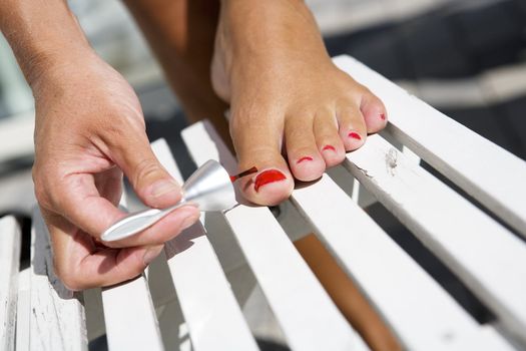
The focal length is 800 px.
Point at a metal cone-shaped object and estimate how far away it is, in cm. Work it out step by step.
Position in the image: (193, 193)
Edges: (101, 238), (229, 179)
Size in the image = √((229 − 101)² + (238 − 179)²) = 141 px
True size ≈ 6.3 cm
Distance from the camera = focal length × true size / size in the image = 800 × 6.3 / 141 = 35.7 cm
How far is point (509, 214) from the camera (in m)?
0.330
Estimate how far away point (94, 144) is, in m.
0.375
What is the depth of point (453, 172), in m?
0.359
